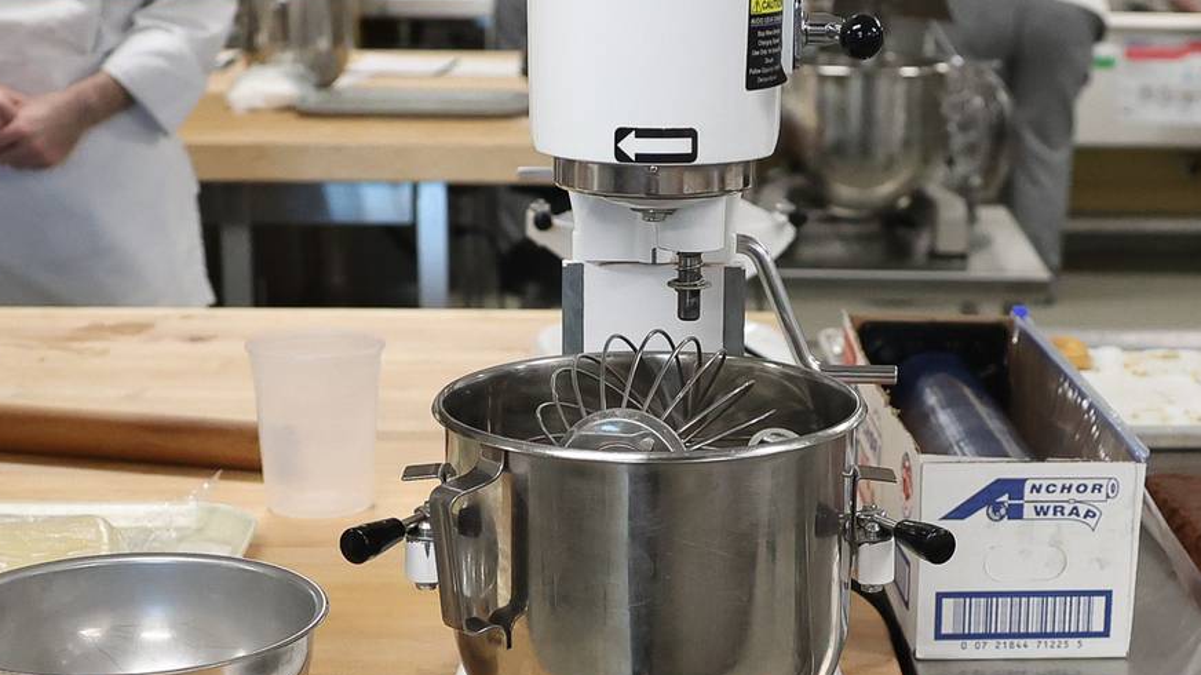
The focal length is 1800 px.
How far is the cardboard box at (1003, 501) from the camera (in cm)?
126.6
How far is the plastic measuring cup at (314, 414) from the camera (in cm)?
152.4
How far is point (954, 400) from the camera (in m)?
1.548
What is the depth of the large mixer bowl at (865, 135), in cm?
305.7
